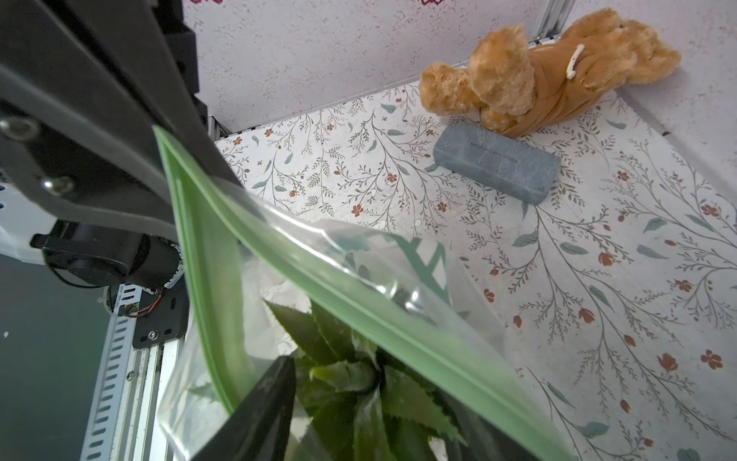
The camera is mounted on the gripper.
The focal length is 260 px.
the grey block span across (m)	0.072
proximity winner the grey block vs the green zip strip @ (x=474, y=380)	green zip strip
